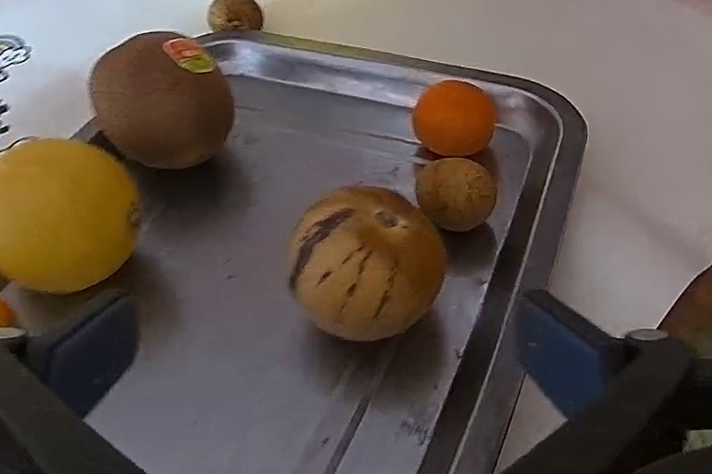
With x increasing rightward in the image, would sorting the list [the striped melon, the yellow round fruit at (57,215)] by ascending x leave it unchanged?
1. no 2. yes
1.
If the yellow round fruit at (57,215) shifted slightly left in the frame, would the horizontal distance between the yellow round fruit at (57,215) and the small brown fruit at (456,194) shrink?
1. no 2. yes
1.
